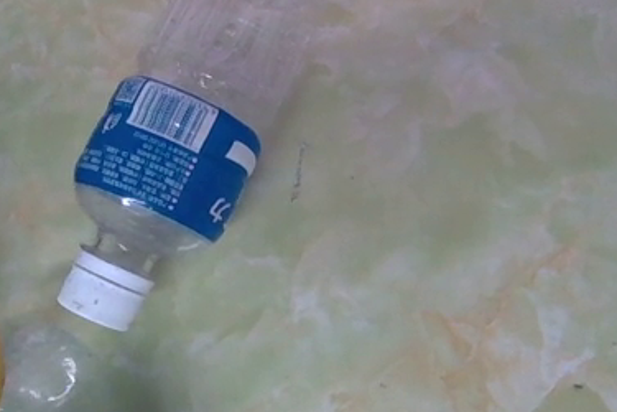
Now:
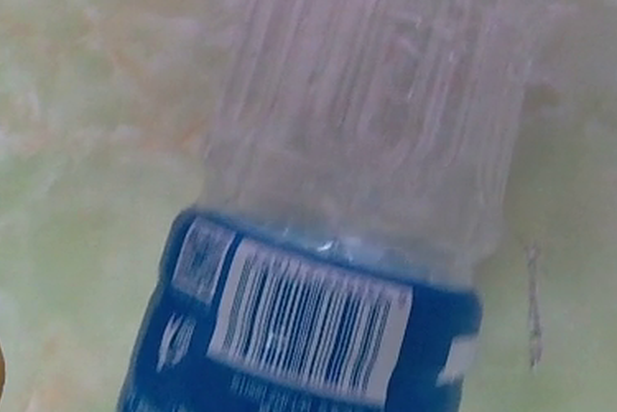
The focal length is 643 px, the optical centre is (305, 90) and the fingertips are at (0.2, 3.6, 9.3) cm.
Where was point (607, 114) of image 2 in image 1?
[352, 81]
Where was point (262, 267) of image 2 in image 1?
[155, 89]
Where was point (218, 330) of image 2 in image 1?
[132, 113]
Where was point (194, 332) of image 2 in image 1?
[121, 116]
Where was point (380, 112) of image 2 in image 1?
[220, 37]
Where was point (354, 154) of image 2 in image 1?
[205, 52]
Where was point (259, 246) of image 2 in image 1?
[155, 82]
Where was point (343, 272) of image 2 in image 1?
[190, 96]
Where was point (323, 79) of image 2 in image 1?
[198, 20]
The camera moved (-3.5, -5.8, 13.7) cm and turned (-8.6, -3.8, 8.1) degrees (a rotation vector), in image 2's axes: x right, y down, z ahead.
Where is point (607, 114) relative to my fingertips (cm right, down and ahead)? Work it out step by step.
Same point in image 1: (352, 81)
Lens distortion: small
Without the rotation = (352, 81) rotated by (8.6, 3.8, -8.1) degrees = (387, -26)
Parallax in x = 387 - 607 = -220 px
Pixels from centre = 387 - 305 = 82 px
Depth = (focal length × move right - pixels from centre × move ahead) / parallax = (643 × (-3.5) - 82 × 13.7) / (-220) = (-2250.5 - 1123.4) / (-220) = -3373.9 / (-220) = 15.3 cm
Right of the camera = (x - centre x) × depth / focal length = (607 - 305) × 15.3 / 643 = 7.2 cm
Down from the camera = (y - centre y) × depth / focal length = (114 - 90) × 15.3 / 643 = 0.6 cm
From the fingertips = (right, down, depth) - fingertips = (7.2, 0.6, 15.3) - (0.2, 3.6, 9.3) = (7.0, -3.0, 6.0) cm
Is that point where the fingertips would close? no
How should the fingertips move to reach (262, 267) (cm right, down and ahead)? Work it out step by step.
Same point in image 1: (155, 89)
Lens distortion: small
Without the rotation = (155, 89) rotated by (8.6, 3.8, -8.1) degrees = (193, 11)
Parallax in y = 11 - 267 = -256 px
Pixels from centre = 11 - 90 = -79 px
Depth = (focal length × move down - pixels from centre × move ahead) / parallax = (643 × (-5.8) - (-79) × 13.7) / (-256) = (-3729.4 - (-1082.3)) / (-256) = -2647.1 / (-256) = 10.3 cm
Right of the camera = (x - centre x) × depth / focal length = (262 - 305) × 10.3 / 643 = -0.7 cm
Down from the camera = (y - centre y) × depth / focal length = (267 - 90) × 10.3 / 643 = 2.8 cm
From the fingertips = (right, down, depth) - fingertips = (-0.7, 2.8, 10.3) - (0.2, 3.6, 9.3) = (-0.9, -0.8, 1.0) cm
Is that point where the fingertips would close? maybe
